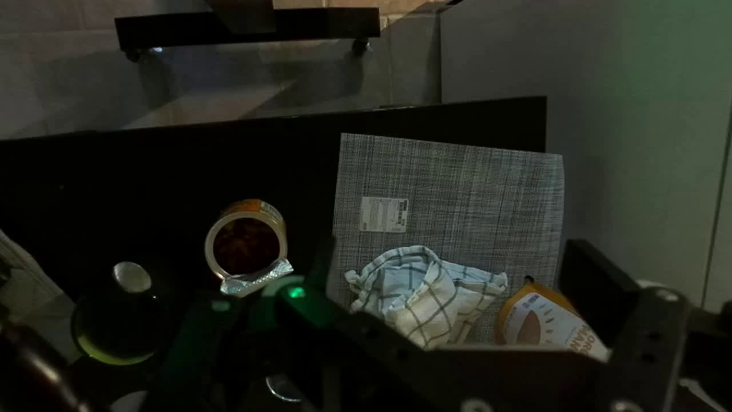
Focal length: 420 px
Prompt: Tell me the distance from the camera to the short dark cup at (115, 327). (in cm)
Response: 42.5 cm from the camera.

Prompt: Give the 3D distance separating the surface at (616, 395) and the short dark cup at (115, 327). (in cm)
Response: 47.0 cm

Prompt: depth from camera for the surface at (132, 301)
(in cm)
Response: Somewhere near 42.9 cm.

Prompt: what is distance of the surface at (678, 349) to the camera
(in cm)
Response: Depth: 8.7 cm.

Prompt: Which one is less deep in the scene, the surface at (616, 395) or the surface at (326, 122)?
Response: The surface at (616, 395) is closest.

